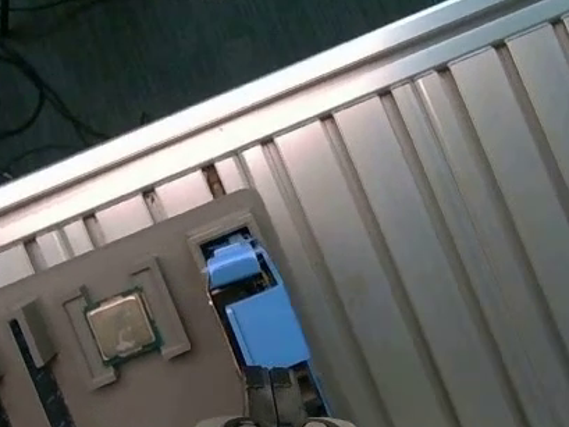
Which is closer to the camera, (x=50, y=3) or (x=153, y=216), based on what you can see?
(x=153, y=216)

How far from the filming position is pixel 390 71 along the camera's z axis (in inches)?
13.70

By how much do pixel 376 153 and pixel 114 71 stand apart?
3.080ft

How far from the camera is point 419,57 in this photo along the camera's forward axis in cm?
34.9

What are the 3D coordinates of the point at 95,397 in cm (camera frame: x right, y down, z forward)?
(-11.5, 11.1, 32.9)

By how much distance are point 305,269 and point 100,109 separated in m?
0.932

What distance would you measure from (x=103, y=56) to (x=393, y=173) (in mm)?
965

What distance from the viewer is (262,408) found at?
134 mm

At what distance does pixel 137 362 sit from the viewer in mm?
331

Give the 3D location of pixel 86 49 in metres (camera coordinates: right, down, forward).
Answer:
(-0.427, -0.355, 1.137)

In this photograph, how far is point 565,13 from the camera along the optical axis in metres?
0.359

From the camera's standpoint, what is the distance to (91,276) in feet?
1.063

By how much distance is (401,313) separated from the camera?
355mm

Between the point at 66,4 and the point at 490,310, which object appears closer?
the point at 490,310

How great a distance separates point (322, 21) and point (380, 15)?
0.424 ft

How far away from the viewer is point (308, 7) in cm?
118.1

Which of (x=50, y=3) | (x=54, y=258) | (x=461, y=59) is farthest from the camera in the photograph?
(x=50, y=3)

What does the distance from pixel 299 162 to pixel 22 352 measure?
19.6cm

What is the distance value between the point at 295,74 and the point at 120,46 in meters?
0.921

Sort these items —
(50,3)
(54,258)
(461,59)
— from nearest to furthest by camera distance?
1. (54,258)
2. (461,59)
3. (50,3)

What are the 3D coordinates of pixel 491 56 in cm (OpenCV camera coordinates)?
(13.1, -10.0, 35.4)

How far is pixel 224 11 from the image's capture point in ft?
3.814
